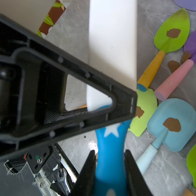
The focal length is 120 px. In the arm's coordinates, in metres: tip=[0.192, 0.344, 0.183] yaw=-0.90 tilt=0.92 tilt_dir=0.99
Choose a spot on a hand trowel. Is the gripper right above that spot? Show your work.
Hand trowel: pixel (110, 149)
Going straight down, the gripper lands at: (141, 148)
Error right in the image ≈ 0.011 m (measured in the arm's xy plane; from this camera angle, the point appears left of the landing spot)
Error up in the image ≈ 0.007 m
Image right, in the arm's axes = (cos(yaw), sin(yaw)) = (cos(-0.90), sin(-0.90)) = (0.622, -0.783)
Image up, in the arm's axes = (-sin(yaw), cos(yaw)) = (0.783, 0.622)
Move = error right × image right + error up × image up = 0.011 × (0.622, -0.783) + 0.007 × (0.783, 0.622) = (0.012, -0.004) m
New position = tip + move = (0.192, 0.344) + (0.012, -0.004) = (0.204, 0.340) m
Length of the move = √(0.012² + (-0.004)²) = 0.013 m
Lined up (within 0.02 m)? 0.013 < 0.02, so yes
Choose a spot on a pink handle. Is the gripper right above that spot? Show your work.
Pink handle: pixel (172, 79)
Going straight down, the gripper lands at: (141, 148)
Error right in the image ≈ 0.078 m
Error up in the image ≈ 0.117 m
Image right, in the arm's axes = (cos(yaw), sin(yaw)) = (cos(-0.90), sin(-0.90)) = (0.622, -0.783)
Image up, in the arm's axes = (-sin(yaw), cos(yaw)) = (0.783, 0.622)
Move = error right × image right + error up × image up = 0.078 × (0.622, -0.783) + 0.117 × (0.783, 0.622) = (0.140, 0.012) m
New position = tip + move = (0.192, 0.344) + (0.140, 0.012) = (0.332, 0.356) m
Length of the move = √(0.140² + 0.012²) = 0.141 m
Lined up (within 0.02 m)? 0.141 ≥ 0.02, so no
